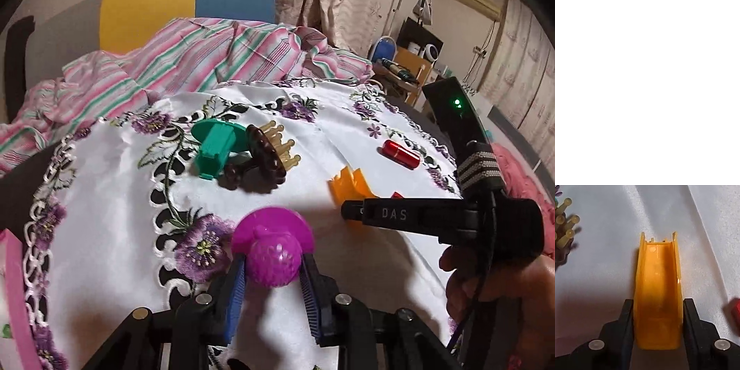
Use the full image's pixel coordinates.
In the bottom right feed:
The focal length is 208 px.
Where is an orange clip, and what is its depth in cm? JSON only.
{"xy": [657, 285], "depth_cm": 11.2}
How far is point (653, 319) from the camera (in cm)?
10.1
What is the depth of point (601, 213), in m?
0.167
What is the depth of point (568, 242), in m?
0.148
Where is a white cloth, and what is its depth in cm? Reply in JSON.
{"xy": [727, 217], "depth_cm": 14.3}
